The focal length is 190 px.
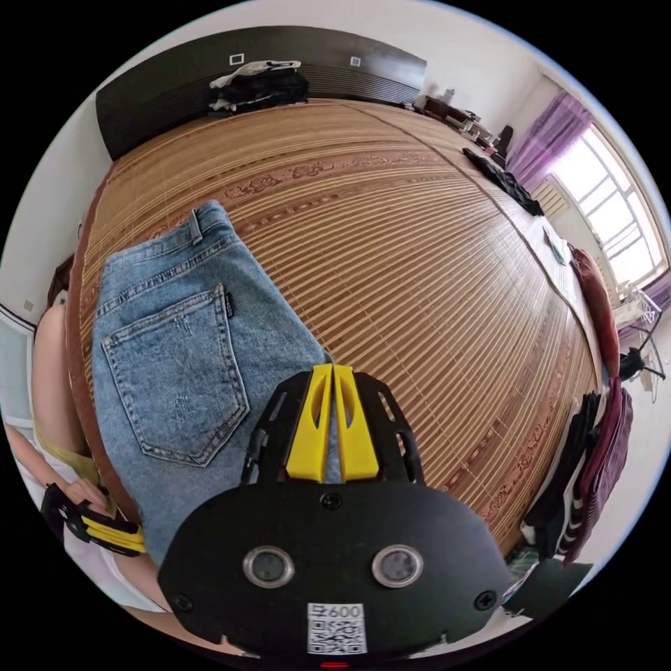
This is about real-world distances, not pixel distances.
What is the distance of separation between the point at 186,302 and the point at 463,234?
1.986 feet

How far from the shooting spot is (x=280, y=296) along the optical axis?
251 mm

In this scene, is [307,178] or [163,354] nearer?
[163,354]

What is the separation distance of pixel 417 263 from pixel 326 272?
0.18 metres

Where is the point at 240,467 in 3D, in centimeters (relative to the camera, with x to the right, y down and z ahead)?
(-11.9, 15.0, 20.0)

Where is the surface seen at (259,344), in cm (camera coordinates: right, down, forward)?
(-9.7, -0.3, 23.8)

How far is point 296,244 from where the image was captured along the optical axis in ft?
0.98

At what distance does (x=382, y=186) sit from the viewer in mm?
378

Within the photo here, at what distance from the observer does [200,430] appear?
0.20 metres

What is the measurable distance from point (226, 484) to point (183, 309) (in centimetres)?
24.7

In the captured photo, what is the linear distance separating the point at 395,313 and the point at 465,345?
15.1 cm

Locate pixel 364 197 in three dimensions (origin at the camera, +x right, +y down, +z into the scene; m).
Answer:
(0.063, -0.328, 0.356)

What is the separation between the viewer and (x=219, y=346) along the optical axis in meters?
0.23

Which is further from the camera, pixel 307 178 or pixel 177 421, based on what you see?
pixel 307 178

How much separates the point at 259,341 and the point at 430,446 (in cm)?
29.3

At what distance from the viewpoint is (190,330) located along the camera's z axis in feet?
0.74

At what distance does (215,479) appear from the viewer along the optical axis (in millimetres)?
195

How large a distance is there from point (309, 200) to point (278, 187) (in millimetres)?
84

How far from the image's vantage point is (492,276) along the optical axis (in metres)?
0.37

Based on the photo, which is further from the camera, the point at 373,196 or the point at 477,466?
the point at 373,196

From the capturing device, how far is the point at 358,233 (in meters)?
0.33
